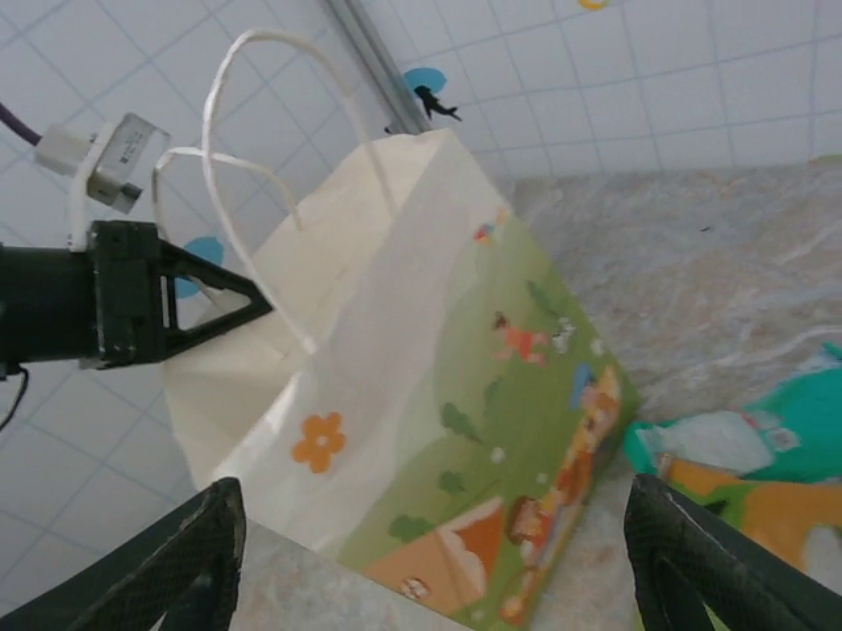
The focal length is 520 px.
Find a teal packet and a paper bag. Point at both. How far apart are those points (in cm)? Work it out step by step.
Teal packet: at (784, 437), depth ≈ 31.1 cm
Paper bag: at (430, 450), depth ≈ 25.5 cm
Difference in the image plane ≈ 21.7 cm
Depth difference = 31.1 − 25.5 = 5.6 cm
Distance = √(difference in the image plane² + depth difference²) = √(21.7² + 5.6²) = 22.4 cm
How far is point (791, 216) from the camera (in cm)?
46.2
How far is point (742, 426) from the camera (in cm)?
33.1
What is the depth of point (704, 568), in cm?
6.8
